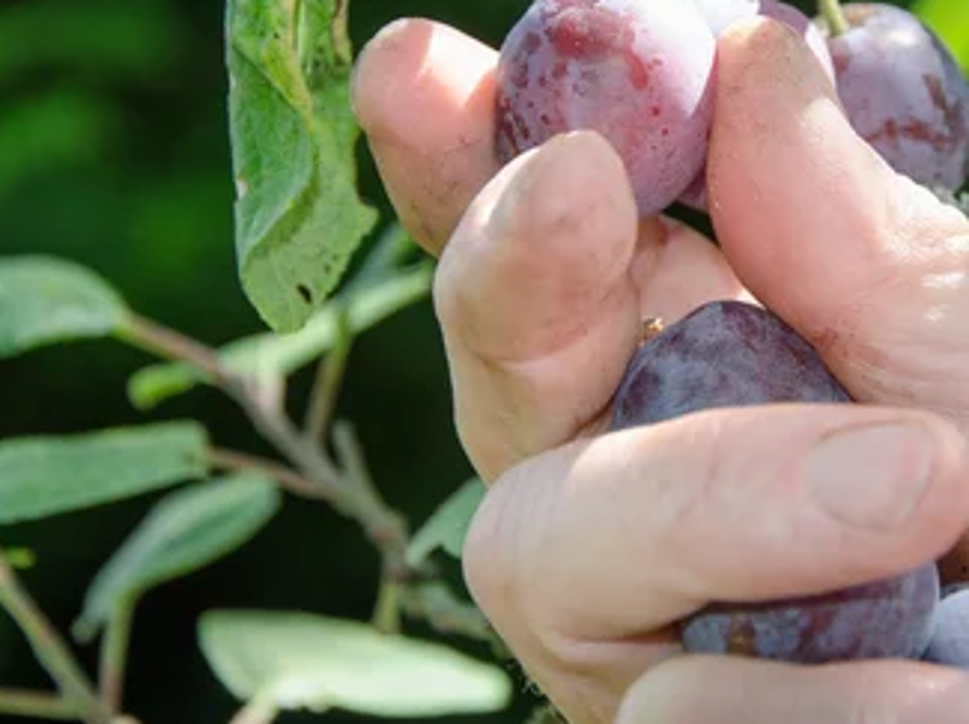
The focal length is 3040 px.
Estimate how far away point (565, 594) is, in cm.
31.9
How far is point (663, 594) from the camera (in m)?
0.31
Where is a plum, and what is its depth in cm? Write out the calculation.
Pixel: (758, 379)
Edges: (690, 314), (848, 656)
Size in pixels = √((848 - 690)² + (656 - 314)²) = 377 px
Real size ≈ 4.1 cm
Depth = focal length · real size / size in pixels = 3040 · 4.1 / 377 = 33.1 cm
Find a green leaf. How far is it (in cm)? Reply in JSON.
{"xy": [293, 117], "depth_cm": 35.5}
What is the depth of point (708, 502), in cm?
30.7
